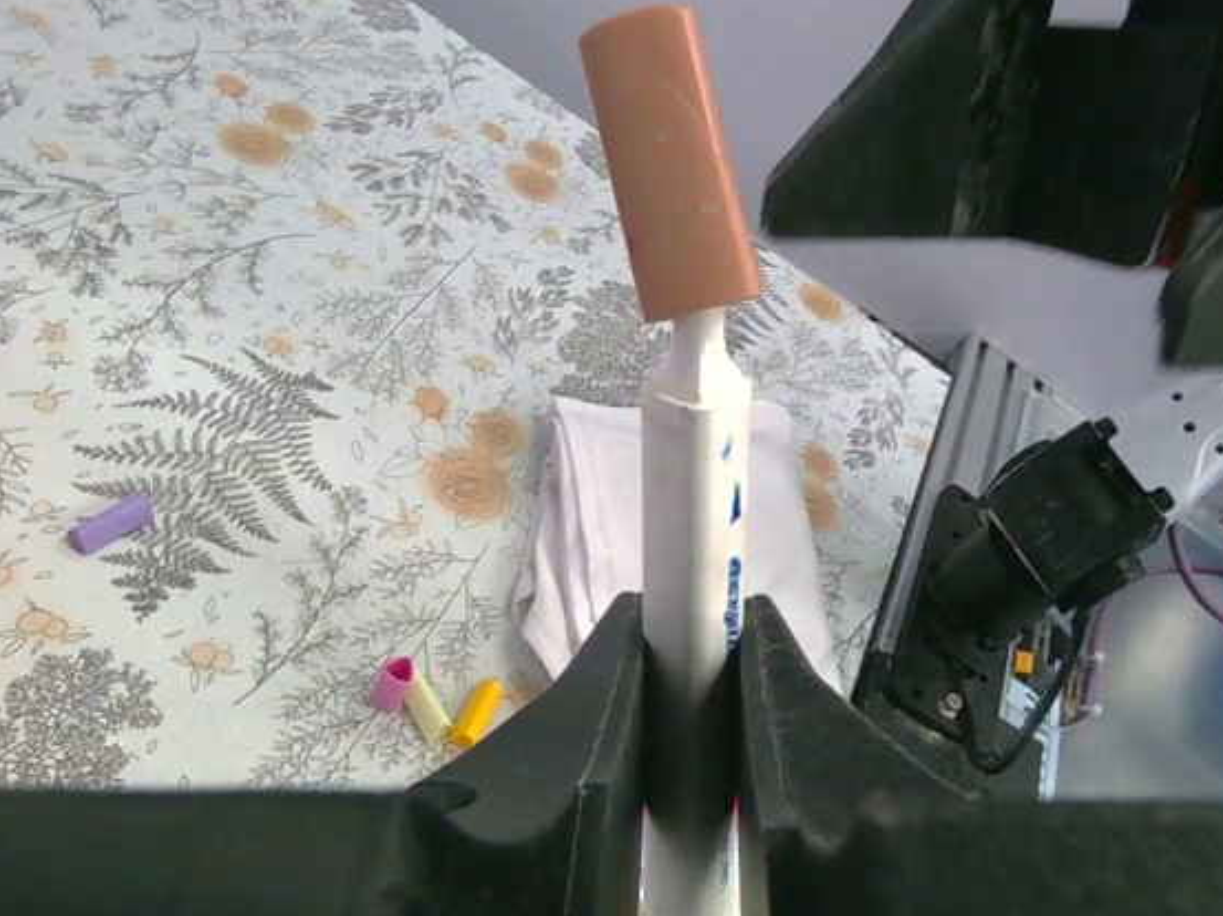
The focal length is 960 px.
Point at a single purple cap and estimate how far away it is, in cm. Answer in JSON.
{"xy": [111, 523], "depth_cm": 38.7}
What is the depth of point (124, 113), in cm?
53.6
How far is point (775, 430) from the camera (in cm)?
56.6
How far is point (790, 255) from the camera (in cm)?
80.2
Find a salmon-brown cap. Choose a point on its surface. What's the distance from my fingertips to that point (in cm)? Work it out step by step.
Where the fingertips would meet: at (693, 612), depth ≈ 14.9 cm
Salmon-brown cap: at (669, 162), depth ≈ 9.5 cm
Forward = object depth - fingertip depth = 9.5 - 14.9 = -5.4 cm
Right of the fingertips ≈ -0.2 cm
Down from the fingertips ≈ -5.2 cm
Straight-line distance = √(forward² + right² + down²) = √((-5.4)² + (-0.2)² + (-5.2)²) = 7.5 cm
